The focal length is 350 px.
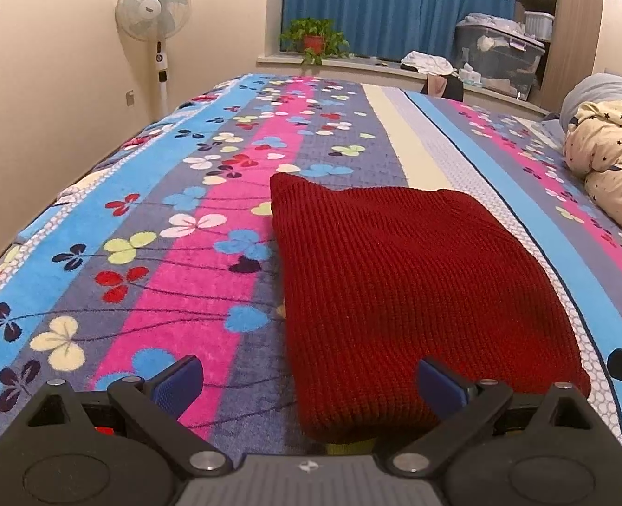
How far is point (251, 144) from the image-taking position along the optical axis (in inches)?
27.67

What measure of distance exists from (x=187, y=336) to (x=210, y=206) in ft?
0.771

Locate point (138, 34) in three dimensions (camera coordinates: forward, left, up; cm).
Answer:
(150.0, 97.4, 126.4)

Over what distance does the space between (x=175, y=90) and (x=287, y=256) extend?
6.927ft

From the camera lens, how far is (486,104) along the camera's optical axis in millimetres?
1927

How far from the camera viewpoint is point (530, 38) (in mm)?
1647

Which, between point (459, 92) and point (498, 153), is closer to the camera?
point (498, 153)

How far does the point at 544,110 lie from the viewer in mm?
1876

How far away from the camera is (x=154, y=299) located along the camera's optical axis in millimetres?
318

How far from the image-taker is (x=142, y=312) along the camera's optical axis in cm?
30.2

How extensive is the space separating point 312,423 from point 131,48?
2.232m

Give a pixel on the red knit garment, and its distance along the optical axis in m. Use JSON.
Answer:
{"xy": [410, 286], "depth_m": 0.233}

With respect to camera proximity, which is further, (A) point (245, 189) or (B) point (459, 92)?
(B) point (459, 92)

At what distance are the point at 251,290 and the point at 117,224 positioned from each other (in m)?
0.232

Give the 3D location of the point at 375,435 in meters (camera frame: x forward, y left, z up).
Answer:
(0.183, -0.039, -0.108)

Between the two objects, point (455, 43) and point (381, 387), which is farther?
point (455, 43)

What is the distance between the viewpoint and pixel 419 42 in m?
2.247

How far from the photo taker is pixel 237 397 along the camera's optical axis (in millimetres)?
247
